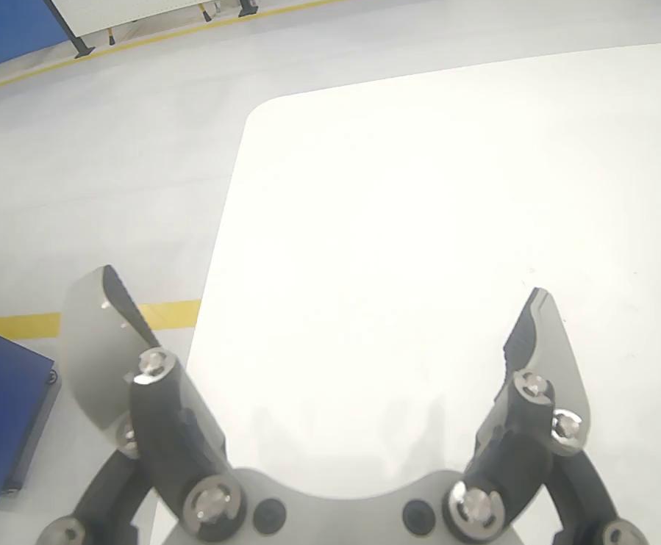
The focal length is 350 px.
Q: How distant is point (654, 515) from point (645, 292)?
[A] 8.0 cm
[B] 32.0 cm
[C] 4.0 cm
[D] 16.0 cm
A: [D] 16.0 cm
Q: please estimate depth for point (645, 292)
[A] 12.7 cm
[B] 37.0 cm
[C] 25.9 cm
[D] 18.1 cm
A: [C] 25.9 cm
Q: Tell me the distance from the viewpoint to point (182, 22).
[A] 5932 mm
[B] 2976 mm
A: [B] 2976 mm
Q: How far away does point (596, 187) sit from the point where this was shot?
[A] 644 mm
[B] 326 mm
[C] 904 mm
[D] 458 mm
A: [B] 326 mm
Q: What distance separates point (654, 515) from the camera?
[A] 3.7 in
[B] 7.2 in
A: [B] 7.2 in
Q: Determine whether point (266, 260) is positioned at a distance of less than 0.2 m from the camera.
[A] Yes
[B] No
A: [B] No
